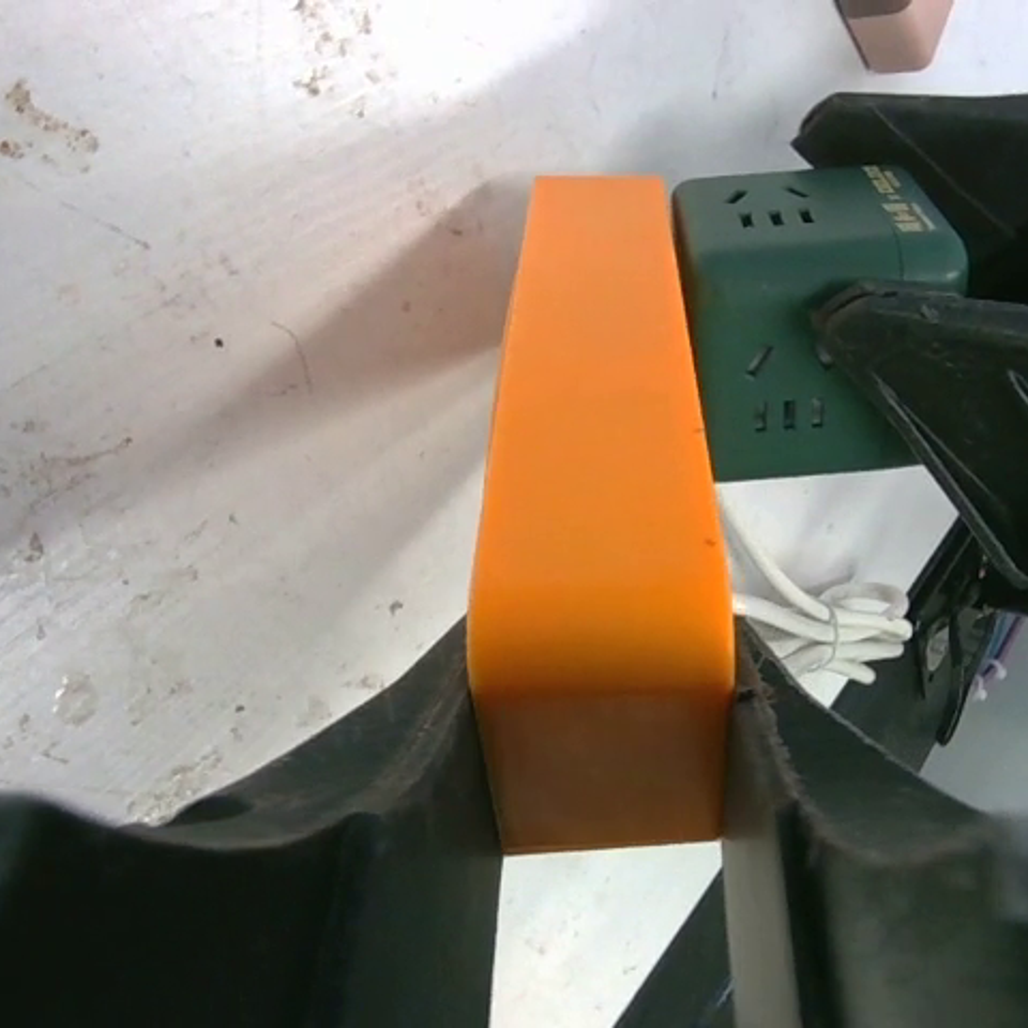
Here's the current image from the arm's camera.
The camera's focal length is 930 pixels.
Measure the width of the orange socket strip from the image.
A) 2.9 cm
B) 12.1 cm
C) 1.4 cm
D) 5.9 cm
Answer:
A
